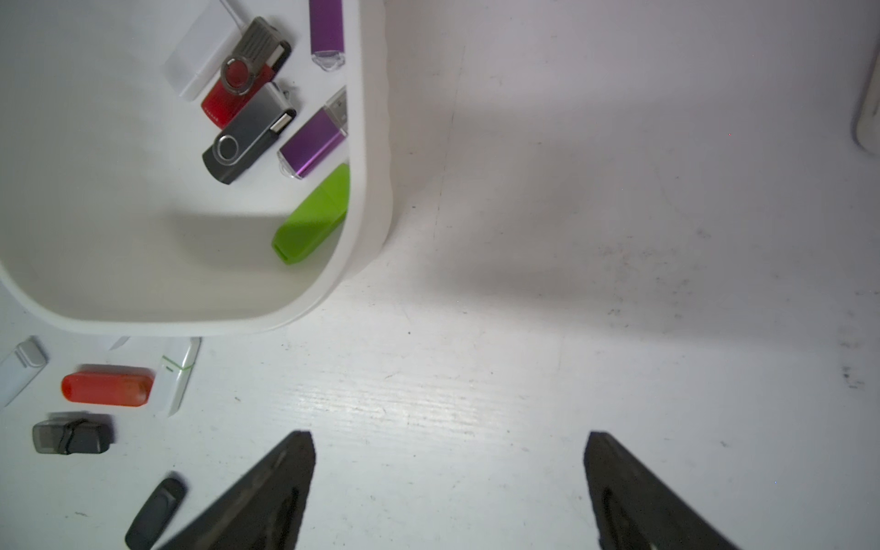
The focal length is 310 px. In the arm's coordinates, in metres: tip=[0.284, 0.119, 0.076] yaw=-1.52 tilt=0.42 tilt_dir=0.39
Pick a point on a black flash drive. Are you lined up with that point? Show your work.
Black flash drive: at (261, 121)
Spot straight below the gripper: (459, 366)
Error right in the image ≈ -0.102 m
Error up in the image ≈ 0.118 m
Image right, in the arm's axes = (cos(yaw), sin(yaw)) = (cos(-1.52), sin(-1.52)) = (0.051, -0.999)
Image up, in the arm's axes = (-sin(yaw), cos(yaw)) = (0.999, 0.051)
Move = error right × image right + error up × image up = -0.102 × (0.051, -0.999) + 0.118 × (0.999, 0.051) = (0.113, 0.108) m
New position = tip + move = (0.284, 0.119) + (0.113, 0.108) = (0.397, 0.227) m
Distance to move = √(0.113² + 0.108²) = 0.156 m
Lined up (within 0.02 m)? 0.156 ≥ 0.02, so no
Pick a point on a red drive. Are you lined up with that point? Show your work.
Red drive: at (252, 65)
Spot straight below the gripper: (459, 366)
Error right in the image ≈ -0.107 m
Error up in the image ≈ 0.145 m
Image right, in the arm's axes = (cos(yaw), sin(yaw)) = (cos(-1.52), sin(-1.52)) = (0.051, -0.999)
Image up, in the arm's axes = (-sin(yaw), cos(yaw)) = (0.999, 0.051)
Move = error right × image right + error up × image up = -0.107 × (0.051, -0.999) + 0.145 × (0.999, 0.051) = (0.139, 0.114) m
New position = tip + move = (0.284, 0.119) + (0.139, 0.114) = (0.423, 0.233) m
Distance to move = √(0.139² + 0.114²) = 0.180 m
Lined up (within 0.02 m)? 0.180 ≥ 0.02, so no
